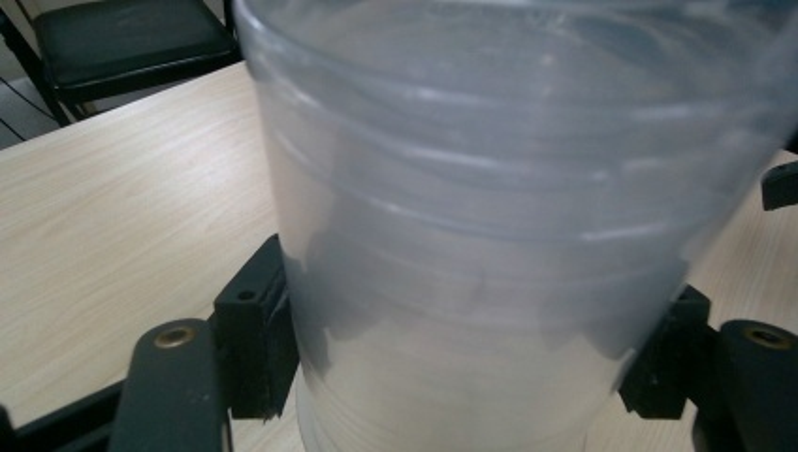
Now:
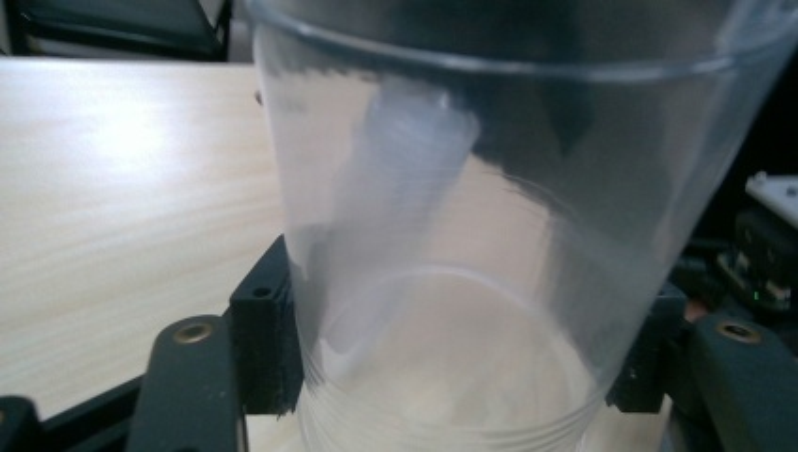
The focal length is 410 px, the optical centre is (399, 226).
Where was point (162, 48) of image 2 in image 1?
[184, 68]
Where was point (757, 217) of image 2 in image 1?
out of view
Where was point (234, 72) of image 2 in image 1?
[230, 76]
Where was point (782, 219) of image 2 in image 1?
out of view
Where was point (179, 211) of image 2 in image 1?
[186, 311]
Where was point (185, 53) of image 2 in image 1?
[207, 65]
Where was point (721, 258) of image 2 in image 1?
out of view
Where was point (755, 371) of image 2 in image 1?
on the gripper
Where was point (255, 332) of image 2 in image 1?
on the gripper
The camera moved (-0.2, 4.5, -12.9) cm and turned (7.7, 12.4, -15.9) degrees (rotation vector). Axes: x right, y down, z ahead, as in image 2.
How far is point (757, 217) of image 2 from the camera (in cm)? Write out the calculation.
In image 1: out of view, so can't triangulate
Estimated depth ≈ 23.5 cm
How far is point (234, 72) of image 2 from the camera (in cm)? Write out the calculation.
In image 1: (230, 76)
Lens distortion: small
Corrected for the turn = (230, 76) rotated by (-7.7, -12.4, 15.9) degrees = (173, 68)
Shift in x = 173 - 234 = -61 px
Pixels from centre = 173 - 399 = -226 px
Depth = (focal length × move right - pixels from centre × move ahead) / shift = (410 × (-0.2) - (-226) × (-12.9)) / (-61) = (-82 - 2915.4) / (-61) = -2997.4 / (-61) = 49.1 cm
